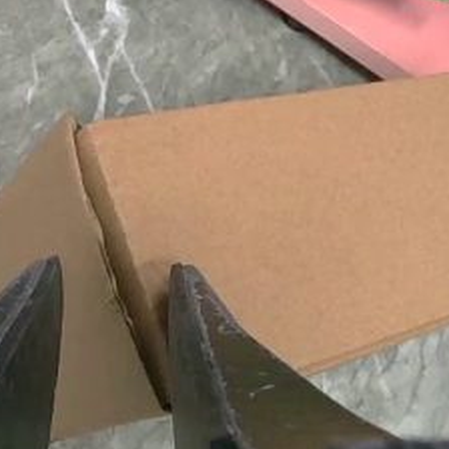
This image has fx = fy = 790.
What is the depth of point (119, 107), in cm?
39.5
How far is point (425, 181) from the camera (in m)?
0.190
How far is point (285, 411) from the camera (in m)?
0.080
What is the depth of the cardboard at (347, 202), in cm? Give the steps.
Physical size ≈ 6.1 cm
Edge pixels: (317, 93), (386, 344)
Size in the image = sqrt((386 - 317)^2 + (344 - 93)^2) = 260 px
Depth = focal length * physical size / size in the image = 790 * 6.1 / 260 = 18.5 cm
